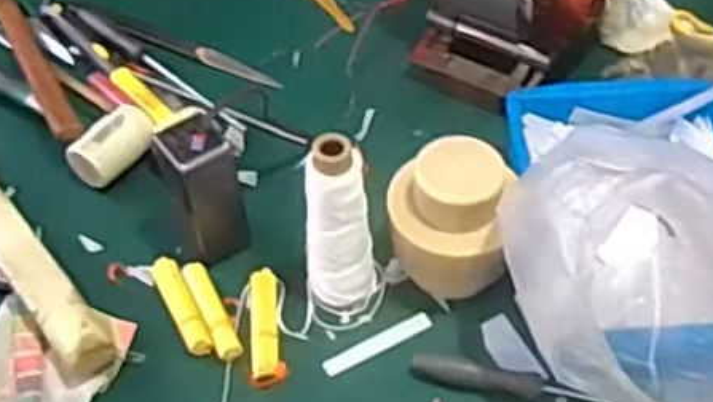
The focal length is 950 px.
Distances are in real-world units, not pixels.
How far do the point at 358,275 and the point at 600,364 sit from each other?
0.252m

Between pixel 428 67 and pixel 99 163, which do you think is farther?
pixel 428 67

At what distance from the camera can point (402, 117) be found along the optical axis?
950mm

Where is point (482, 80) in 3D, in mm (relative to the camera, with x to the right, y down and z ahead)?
(126, -120, 953)

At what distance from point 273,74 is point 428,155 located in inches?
11.01

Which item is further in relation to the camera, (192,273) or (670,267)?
(192,273)

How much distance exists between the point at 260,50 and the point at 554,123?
1.065 ft

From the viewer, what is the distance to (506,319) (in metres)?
0.792

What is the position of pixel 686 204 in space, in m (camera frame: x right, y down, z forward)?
(0.197, 0.002, 0.559)

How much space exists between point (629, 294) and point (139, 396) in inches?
15.36

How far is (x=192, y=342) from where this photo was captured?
0.774 m

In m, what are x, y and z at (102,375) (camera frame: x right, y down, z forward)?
(-0.200, 0.139, 0.763)

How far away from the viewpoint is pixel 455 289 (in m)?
0.797

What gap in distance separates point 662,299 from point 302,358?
29.1 cm

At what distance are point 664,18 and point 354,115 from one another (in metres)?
0.352

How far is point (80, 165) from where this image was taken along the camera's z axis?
88.6 centimetres

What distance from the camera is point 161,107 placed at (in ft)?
3.056

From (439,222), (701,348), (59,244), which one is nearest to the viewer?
(701,348)

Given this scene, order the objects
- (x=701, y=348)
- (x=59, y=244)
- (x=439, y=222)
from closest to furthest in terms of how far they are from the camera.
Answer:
(x=701, y=348) < (x=439, y=222) < (x=59, y=244)

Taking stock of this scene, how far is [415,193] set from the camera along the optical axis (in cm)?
75.5

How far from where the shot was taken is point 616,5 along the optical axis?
1008 millimetres

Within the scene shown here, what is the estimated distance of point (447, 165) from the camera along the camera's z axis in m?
0.754
